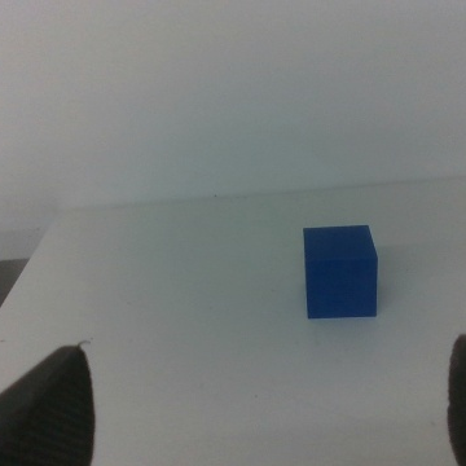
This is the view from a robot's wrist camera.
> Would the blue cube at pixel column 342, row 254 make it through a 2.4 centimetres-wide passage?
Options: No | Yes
No
